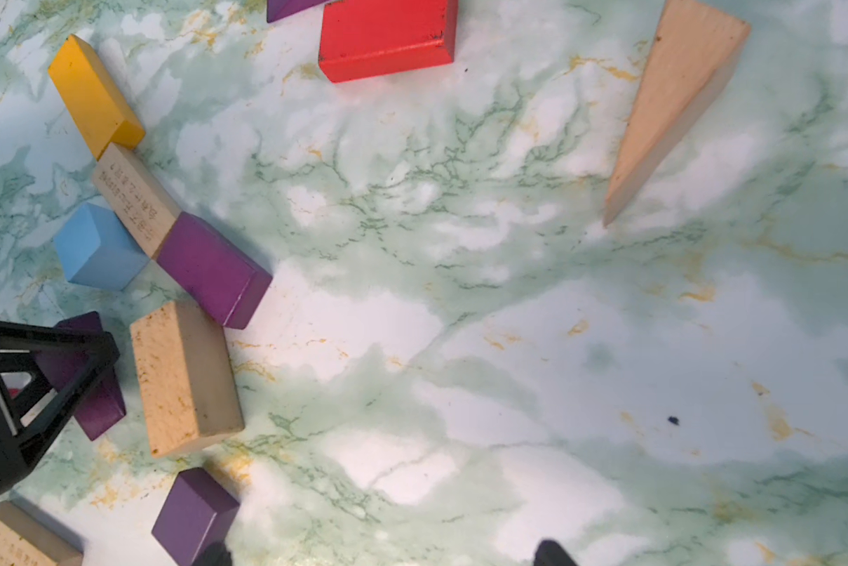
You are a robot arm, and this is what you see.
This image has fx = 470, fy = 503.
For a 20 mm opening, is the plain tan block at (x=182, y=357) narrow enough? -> no
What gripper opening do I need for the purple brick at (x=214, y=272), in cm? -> Measured across, the purple brick at (x=214, y=272) comes to 3.1 cm.
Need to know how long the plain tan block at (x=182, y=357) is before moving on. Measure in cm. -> Physically, the plain tan block at (x=182, y=357) is about 6.1 cm in length.
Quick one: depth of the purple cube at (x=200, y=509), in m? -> The camera is separated from the purple cube at (x=200, y=509) by 0.205 m.
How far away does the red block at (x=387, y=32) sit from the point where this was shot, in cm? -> The distance from the camera to the red block at (x=387, y=32) is 20.1 cm.
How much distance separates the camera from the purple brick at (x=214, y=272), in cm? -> The distance from the camera to the purple brick at (x=214, y=272) is 22.1 cm.
